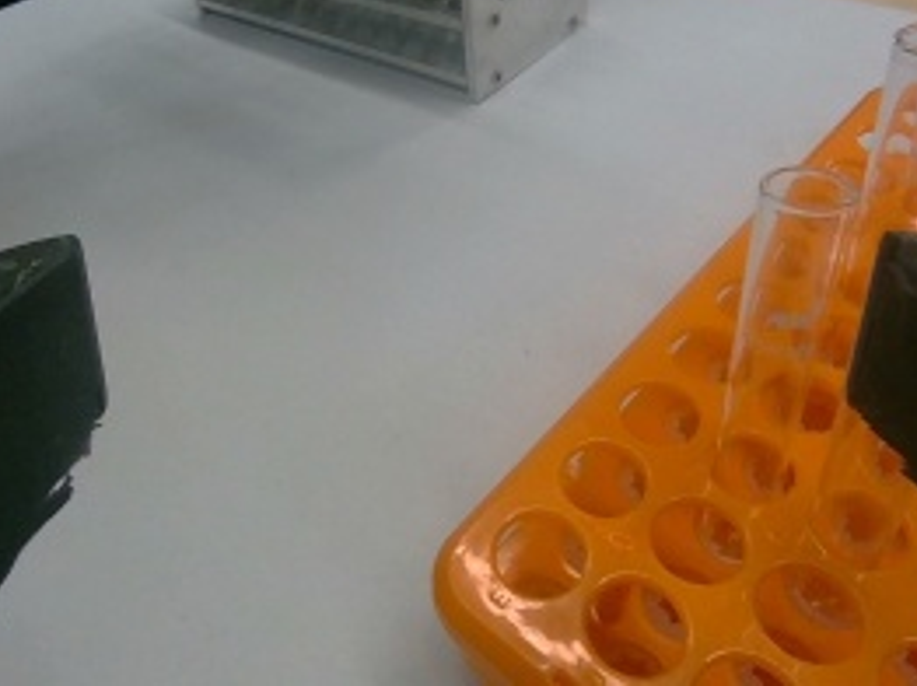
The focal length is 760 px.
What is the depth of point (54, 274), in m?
0.078
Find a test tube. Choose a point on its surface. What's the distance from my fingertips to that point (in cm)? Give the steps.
Where the fingertips would meet: at (479, 310), depth: about 11.2 cm
Test tube: at (810, 197), depth: about 13.0 cm
Ahead = object depth - fingertip depth = 13.0 - 11.2 = 1.8 cm
Right of the fingertips: about 5.9 cm
Down from the fingertips: about -1.8 cm
Straight-line distance = sqrt(ahead^2 + right^2 + down^2) = sqrt(1.8^2 + 5.9^2 + (-1.8)^2) = 6.4 cm
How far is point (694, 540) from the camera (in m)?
0.156
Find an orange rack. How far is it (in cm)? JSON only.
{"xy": [617, 579], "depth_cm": 14.9}
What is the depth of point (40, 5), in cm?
56.5
